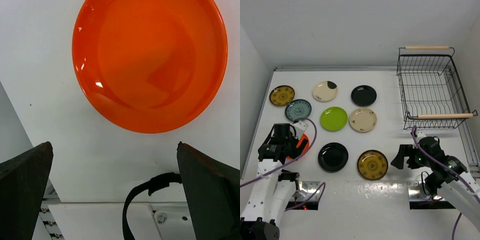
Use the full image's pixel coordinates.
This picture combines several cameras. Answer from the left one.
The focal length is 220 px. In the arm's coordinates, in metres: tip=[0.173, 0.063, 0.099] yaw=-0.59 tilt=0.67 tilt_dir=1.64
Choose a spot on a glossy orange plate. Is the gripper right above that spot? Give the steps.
Glossy orange plate: at (149, 56)
Spot straight below the gripper: (154, 110)
Offset right in the image ≈ -0.007 m
Offset up in the image ≈ 0.054 m
Image right, in the arm's axes = (cos(yaw), sin(yaw)) = (cos(-0.59), sin(-0.59)) = (0.831, -0.556)
Image up, in the arm's axes = (-sin(yaw), cos(yaw)) = (0.556, 0.831)
Move = offset right × image right + offset up × image up = -0.007 × (0.831, -0.556) + 0.054 × (0.556, 0.831) = (0.024, 0.049) m
Target = tip + move = (0.173, 0.063) + (0.024, 0.049) = (0.197, 0.112) m
Length of the move = √(0.024² + 0.049²) = 0.055 m
Lined up (within 0.02 m)? 0.055 ≥ 0.02, so no
